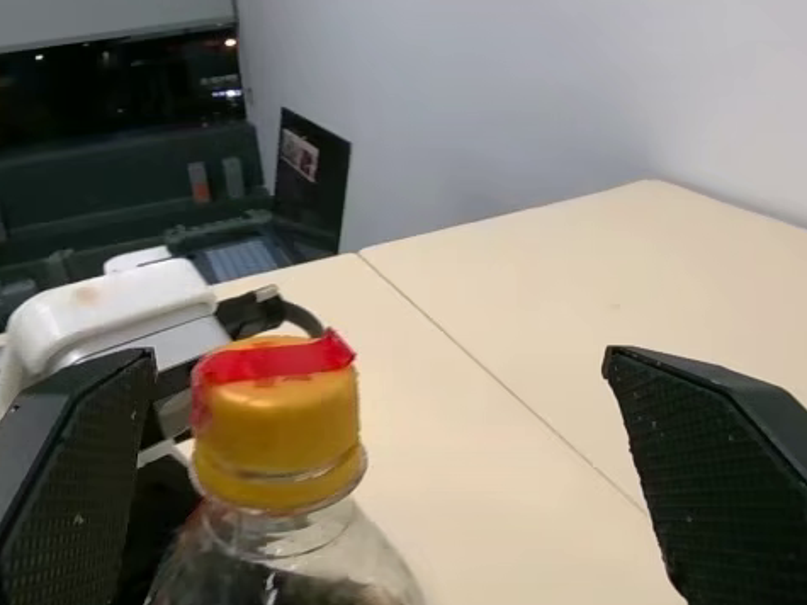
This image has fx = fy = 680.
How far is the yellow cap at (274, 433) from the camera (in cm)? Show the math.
True size: about 2.7 cm
Opposite edges: (195, 447), (357, 420)
Size in the image = sqrt((357 - 195)^2 + (447 - 420)^2) = 164 px
Depth = focal length * true size / size in the image = 680 * 2.7 / 164 = 11.2 cm
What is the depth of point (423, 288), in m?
0.64
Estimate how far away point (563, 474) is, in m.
0.39
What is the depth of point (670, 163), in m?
0.81
